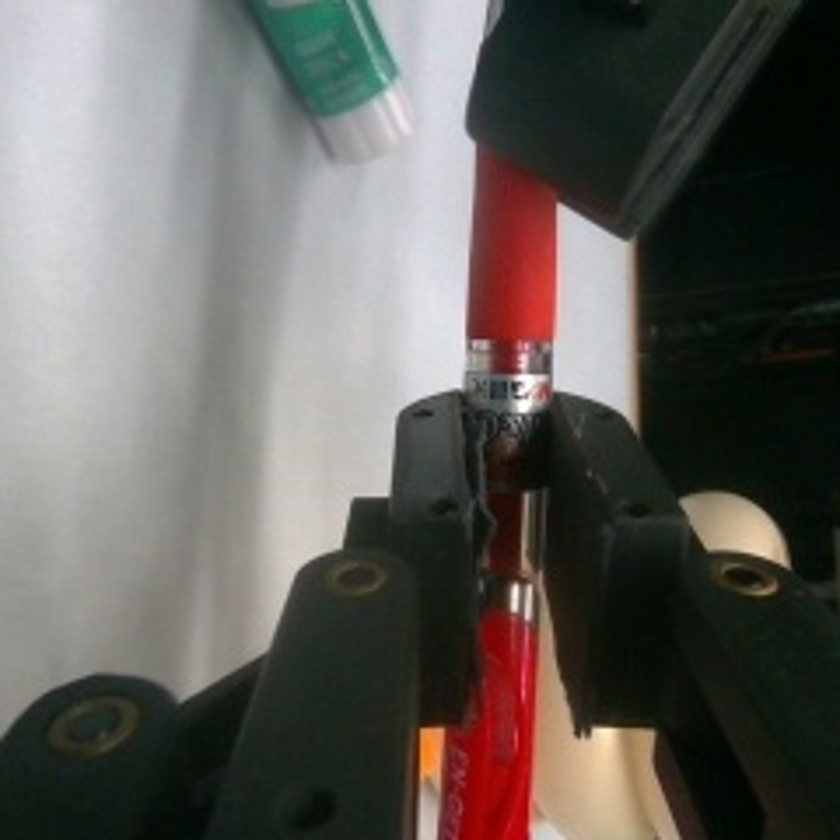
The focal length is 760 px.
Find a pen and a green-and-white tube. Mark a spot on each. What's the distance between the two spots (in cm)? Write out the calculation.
Pen: pixel (512, 264), depth ~ 8.8 cm
Green-and-white tube: pixel (341, 71), depth ~ 18.3 cm
Difference across the image ~ 7.3 cm
Depth difference = 18.3 - 8.8 = 9.5 cm
Straight-line distance = sqrt(difference across the image**2 + depth difference**2) = sqrt(7.3**2 + 9.5**2) = 12.0 cm
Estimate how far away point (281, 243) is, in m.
0.19
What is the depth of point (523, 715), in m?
0.09
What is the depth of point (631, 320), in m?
0.48
